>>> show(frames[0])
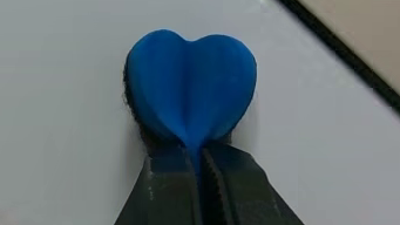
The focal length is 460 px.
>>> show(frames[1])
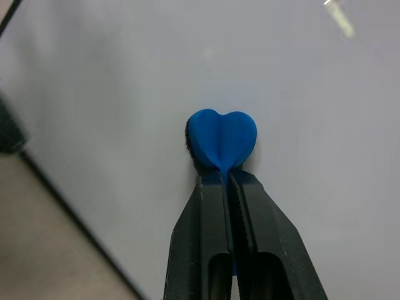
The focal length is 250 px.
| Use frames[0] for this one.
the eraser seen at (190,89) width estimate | 28 mm. |
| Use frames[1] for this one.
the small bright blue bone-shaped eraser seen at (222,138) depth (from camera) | 99 mm. |
